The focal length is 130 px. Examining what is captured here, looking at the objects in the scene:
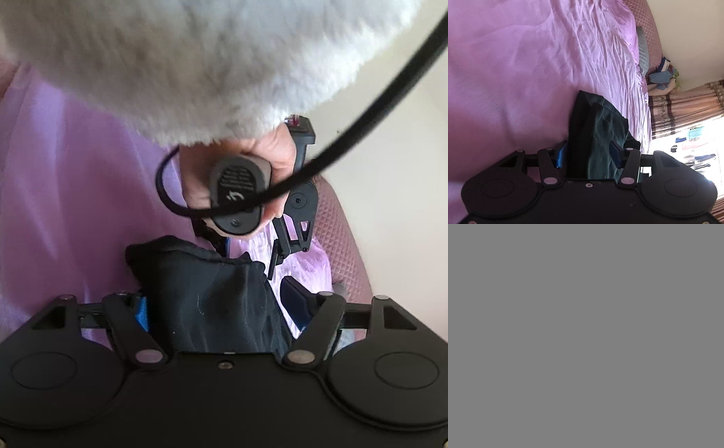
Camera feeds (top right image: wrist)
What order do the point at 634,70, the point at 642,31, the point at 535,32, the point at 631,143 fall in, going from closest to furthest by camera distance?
the point at 535,32 < the point at 631,143 < the point at 634,70 < the point at 642,31

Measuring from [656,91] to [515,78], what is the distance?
7.590ft

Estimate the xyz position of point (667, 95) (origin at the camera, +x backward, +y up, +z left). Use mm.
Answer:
(-1947, 287, -1419)

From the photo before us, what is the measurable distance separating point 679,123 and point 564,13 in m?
2.16

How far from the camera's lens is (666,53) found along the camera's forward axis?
6.216 feet

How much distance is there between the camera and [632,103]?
0.58 meters

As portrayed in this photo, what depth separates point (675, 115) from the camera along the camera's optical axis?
1.77 metres

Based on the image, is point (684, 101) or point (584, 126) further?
point (684, 101)

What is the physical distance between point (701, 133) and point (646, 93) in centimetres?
179.9

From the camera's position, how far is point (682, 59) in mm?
1827

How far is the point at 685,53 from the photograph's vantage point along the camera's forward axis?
170.6cm

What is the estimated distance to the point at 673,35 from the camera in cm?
154.8

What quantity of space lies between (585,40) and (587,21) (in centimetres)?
10.0

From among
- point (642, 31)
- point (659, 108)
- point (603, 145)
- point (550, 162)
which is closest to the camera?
point (550, 162)

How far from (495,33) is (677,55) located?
2656 mm

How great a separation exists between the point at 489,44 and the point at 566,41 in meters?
0.14

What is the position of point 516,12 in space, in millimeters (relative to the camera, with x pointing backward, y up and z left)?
(-98, 109, 77)

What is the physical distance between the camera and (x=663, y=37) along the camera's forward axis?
5.433 feet

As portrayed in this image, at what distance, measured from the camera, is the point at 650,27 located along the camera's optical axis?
1440 millimetres

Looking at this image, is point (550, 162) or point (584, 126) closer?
point (550, 162)

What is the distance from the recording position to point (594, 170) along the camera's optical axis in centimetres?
14.4

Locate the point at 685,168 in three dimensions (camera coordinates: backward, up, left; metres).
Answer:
(-0.059, -0.036, -0.062)

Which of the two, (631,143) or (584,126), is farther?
(631,143)
